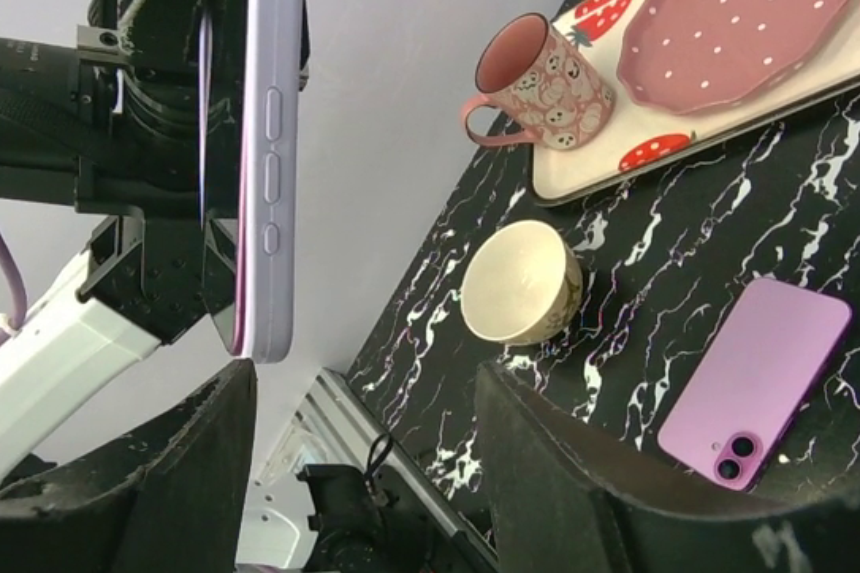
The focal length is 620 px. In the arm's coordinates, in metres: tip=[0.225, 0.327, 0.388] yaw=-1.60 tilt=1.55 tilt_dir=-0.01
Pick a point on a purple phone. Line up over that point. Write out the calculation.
Purple phone: pixel (783, 328)
Going straight down, the gripper lands at: (364, 375)
Offset right in the picture: about 0.022 m
Offset up in the picture: about 0.166 m
Picture right, in the arm's axes = (cos(yaw), sin(yaw)) = (cos(-1.60), sin(-1.60)) = (-0.029, -1.000)
Picture up, in the arm's axes = (-sin(yaw), cos(yaw)) = (1.000, -0.029)
Move = offset right * picture right + offset up * picture up = 0.022 * (-0.029, -1.000) + 0.166 * (1.000, -0.029) = (0.165, -0.027) m
New position = tip + move = (0.225, 0.327) + (0.165, -0.027) = (0.390, 0.300) m
Distance to move = sqrt(0.165^2 + (-0.027)^2) = 0.167 m
Lined up before moving (within 0.02 m)? 0.167 >= 0.02, so no
